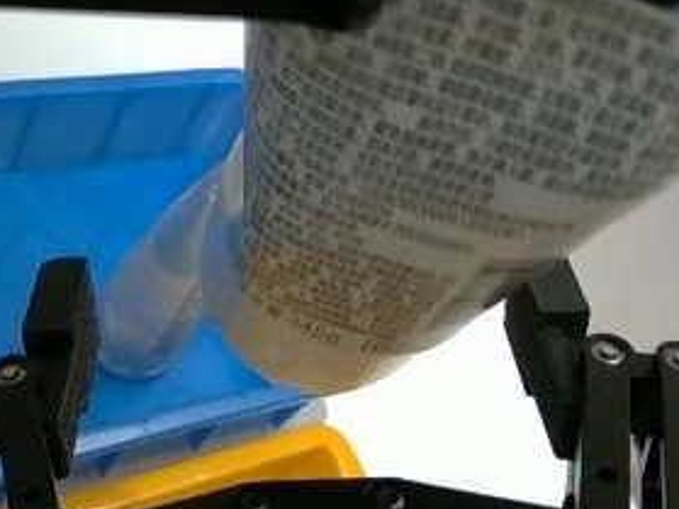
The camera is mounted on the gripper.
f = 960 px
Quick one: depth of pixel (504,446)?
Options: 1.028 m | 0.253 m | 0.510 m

0.510 m

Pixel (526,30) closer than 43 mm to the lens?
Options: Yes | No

No

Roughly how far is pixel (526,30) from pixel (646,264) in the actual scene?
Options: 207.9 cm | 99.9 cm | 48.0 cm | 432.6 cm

48.0 cm

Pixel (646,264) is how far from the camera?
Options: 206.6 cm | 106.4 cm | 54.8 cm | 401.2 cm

54.8 cm

